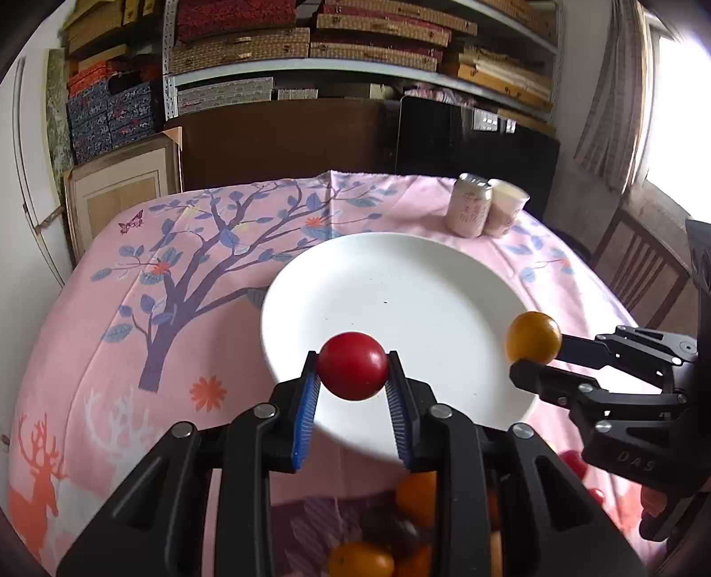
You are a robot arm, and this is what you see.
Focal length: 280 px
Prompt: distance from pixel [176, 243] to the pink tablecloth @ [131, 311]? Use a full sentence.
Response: The real-world distance between pixel [176, 243] and the pink tablecloth @ [131, 311] is approximately 132 millimeters.

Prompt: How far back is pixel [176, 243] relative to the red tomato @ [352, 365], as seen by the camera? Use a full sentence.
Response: In this image, pixel [176, 243] is behind the red tomato @ [352, 365] by roughly 228 millimeters.

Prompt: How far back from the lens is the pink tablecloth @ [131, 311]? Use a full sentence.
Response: The range from the camera to the pink tablecloth @ [131, 311] is 234 millimeters.

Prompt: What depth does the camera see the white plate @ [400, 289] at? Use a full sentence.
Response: The camera is separated from the white plate @ [400, 289] by 291 millimeters.

